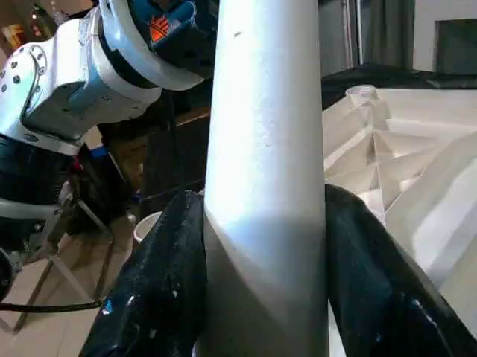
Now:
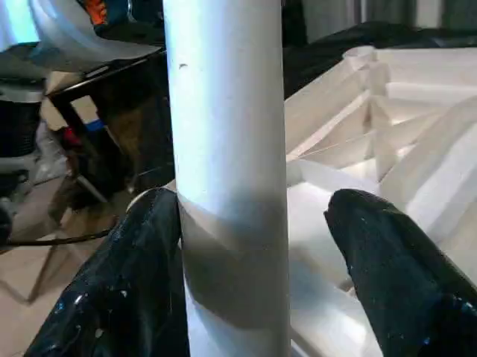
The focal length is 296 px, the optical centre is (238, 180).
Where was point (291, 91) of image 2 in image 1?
hidden
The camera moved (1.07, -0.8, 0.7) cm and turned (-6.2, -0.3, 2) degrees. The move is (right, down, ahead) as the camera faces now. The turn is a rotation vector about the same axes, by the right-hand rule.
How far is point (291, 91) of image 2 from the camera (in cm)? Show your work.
Match in image 1: hidden, so can't triangulate
Estimated depth ≈ 64.3 cm
